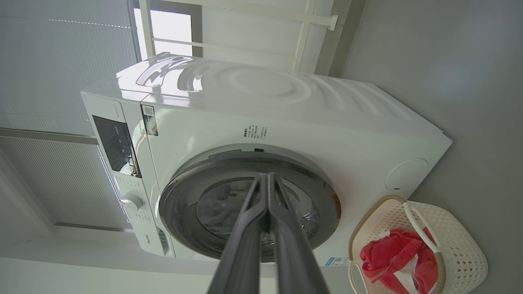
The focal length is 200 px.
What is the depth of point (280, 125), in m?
0.405
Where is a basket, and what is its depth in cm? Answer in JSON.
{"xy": [394, 213], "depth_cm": 49.7}
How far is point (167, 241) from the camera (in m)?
0.658
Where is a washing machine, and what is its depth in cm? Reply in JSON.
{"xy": [204, 121], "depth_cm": 40.4}
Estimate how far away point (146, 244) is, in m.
0.683
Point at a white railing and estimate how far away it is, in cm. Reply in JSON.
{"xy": [305, 16], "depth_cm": 100.4}
